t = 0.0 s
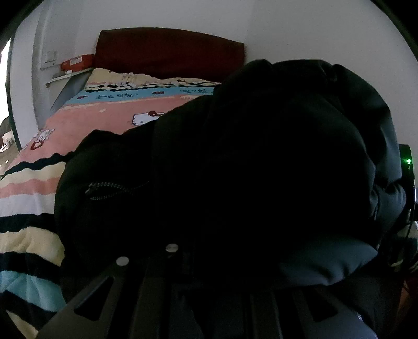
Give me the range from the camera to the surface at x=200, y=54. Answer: 118.7 cm
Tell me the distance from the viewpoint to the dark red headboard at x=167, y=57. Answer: 110.0 cm
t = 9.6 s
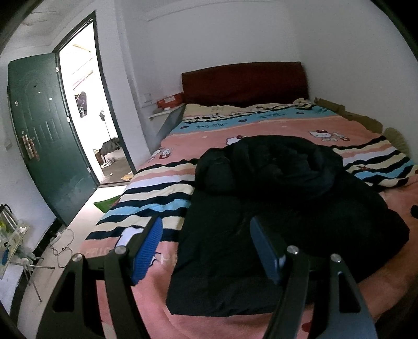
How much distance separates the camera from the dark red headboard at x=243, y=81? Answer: 151.2 cm
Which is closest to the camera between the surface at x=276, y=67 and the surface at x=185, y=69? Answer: the surface at x=276, y=67
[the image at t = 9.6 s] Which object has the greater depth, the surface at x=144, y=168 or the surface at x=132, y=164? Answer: the surface at x=132, y=164
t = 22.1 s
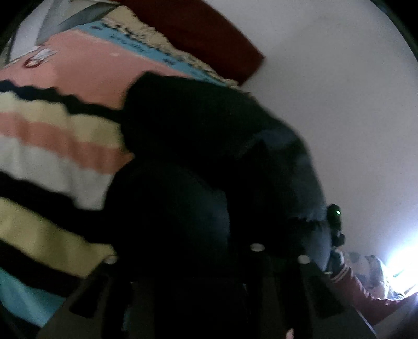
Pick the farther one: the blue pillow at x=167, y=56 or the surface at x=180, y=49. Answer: the surface at x=180, y=49
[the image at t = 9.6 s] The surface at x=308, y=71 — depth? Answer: 129.0 cm
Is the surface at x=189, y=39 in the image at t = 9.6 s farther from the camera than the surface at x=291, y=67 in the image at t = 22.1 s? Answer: yes
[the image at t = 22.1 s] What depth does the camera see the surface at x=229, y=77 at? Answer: 140.6 cm
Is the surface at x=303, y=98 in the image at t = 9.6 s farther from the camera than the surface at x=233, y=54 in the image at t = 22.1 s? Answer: yes
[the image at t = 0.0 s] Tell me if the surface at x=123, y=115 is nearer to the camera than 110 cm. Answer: yes
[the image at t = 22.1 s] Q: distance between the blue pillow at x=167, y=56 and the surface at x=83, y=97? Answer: 81.4 cm
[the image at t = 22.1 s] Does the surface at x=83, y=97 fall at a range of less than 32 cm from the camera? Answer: yes
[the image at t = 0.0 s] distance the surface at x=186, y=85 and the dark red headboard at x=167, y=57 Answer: 40.5 cm
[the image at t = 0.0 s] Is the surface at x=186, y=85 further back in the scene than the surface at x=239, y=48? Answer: no
